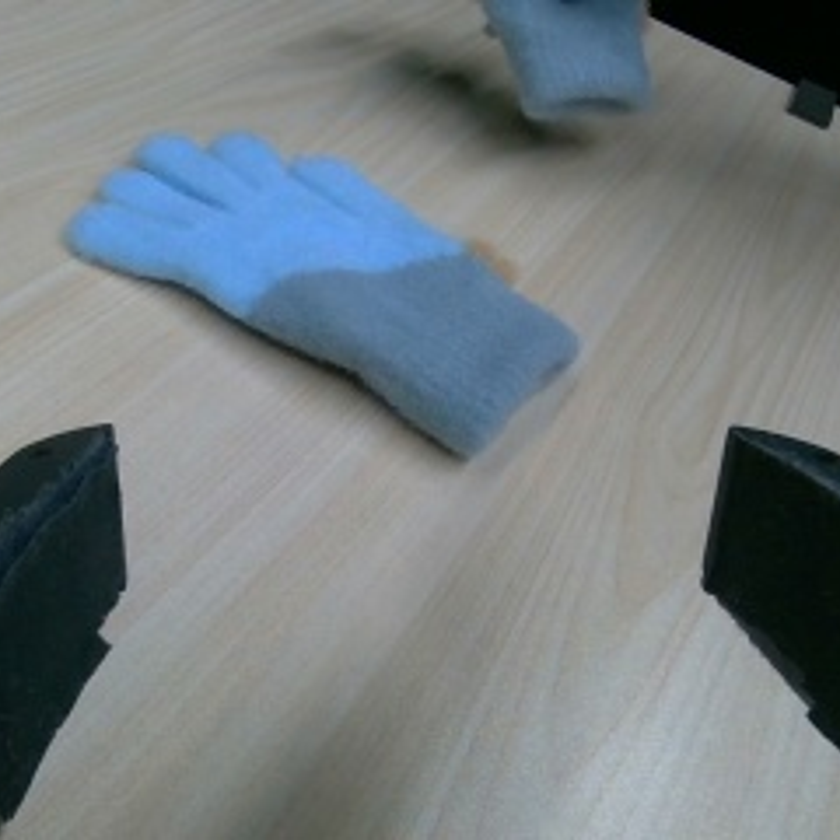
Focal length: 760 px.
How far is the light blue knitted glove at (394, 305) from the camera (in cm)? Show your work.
True size ≈ 13.1 cm
Endpoints: (131, 168), (544, 383)
Apparent size = √((544 - 131)² + (383 - 168)²) = 466 px
Distance = focal length × true size / apparent size = 760 × 13.1 / 466 = 21.4 cm
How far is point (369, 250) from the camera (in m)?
0.210
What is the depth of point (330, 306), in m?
0.184
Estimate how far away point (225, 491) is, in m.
0.164
